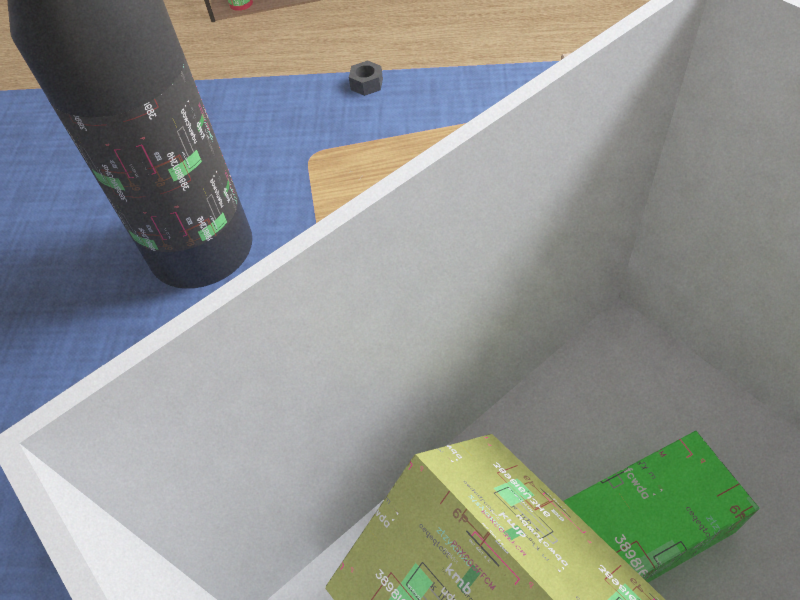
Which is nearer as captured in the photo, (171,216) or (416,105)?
(171,216)

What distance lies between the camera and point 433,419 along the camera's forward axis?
0.362m

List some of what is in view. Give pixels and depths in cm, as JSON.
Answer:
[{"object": "nut", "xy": [365, 78], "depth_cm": 58.1}]

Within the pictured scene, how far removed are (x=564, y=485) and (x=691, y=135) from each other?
19.1 cm

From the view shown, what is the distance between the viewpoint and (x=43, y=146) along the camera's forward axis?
23.05 inches

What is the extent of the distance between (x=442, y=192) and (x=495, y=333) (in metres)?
0.125

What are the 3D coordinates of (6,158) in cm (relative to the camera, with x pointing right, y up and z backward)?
(-32.4, 11.7, -58.0)

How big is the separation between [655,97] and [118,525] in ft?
0.880

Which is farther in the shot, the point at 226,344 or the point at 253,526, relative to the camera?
the point at 253,526

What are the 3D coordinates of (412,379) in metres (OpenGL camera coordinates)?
(0.006, -0.035, -0.314)

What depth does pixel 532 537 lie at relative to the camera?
0.281 meters

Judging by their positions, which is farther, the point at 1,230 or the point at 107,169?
the point at 1,230

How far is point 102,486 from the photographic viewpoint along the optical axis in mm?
212

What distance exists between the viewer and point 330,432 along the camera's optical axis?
0.957ft

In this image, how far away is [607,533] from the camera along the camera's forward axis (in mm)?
328

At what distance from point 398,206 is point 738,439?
0.885 ft

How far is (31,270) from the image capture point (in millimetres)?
507

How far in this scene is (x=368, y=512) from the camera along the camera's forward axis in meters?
0.381
